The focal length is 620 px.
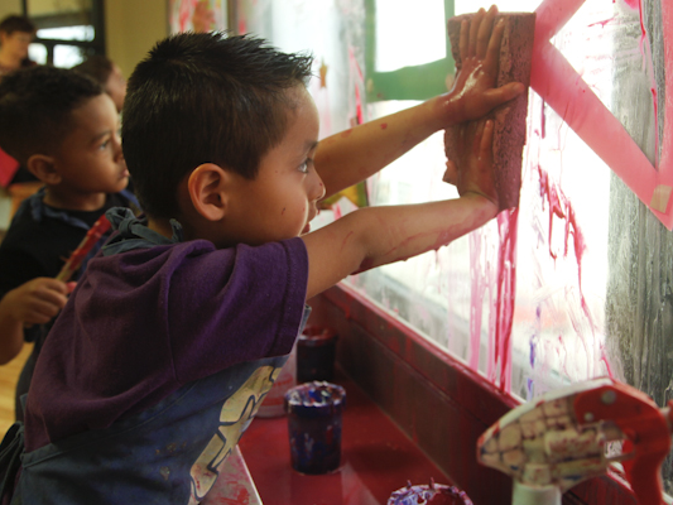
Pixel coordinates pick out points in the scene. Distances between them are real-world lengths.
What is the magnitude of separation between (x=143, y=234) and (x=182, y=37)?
226 mm

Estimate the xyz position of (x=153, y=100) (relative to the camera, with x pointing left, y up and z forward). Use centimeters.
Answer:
(19, 16, 66)

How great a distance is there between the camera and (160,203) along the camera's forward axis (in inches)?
27.6

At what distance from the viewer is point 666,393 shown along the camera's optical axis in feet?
1.93

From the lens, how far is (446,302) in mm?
957

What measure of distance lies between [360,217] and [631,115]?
0.95ft

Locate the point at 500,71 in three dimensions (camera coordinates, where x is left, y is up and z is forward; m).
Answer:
(-0.19, 0.21, 0.71)

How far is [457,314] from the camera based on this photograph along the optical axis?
92 centimetres

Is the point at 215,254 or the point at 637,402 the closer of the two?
the point at 637,402

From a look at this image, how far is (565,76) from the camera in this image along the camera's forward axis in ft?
2.25

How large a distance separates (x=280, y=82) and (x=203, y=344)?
289 millimetres

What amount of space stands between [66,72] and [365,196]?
27.4 inches

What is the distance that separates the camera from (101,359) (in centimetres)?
62

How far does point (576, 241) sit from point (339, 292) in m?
0.69

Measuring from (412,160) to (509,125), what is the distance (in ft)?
1.07

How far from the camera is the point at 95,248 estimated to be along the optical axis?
1.20m

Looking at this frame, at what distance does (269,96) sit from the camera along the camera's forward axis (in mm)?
652

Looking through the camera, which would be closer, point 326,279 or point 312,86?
point 326,279

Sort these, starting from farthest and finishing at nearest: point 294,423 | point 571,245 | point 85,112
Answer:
point 85,112 > point 294,423 > point 571,245

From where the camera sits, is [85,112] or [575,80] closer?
[575,80]

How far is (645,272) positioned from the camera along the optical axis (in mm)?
601

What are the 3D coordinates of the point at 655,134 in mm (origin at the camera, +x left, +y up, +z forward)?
(-300, 111, 576)

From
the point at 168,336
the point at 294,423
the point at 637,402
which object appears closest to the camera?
the point at 637,402
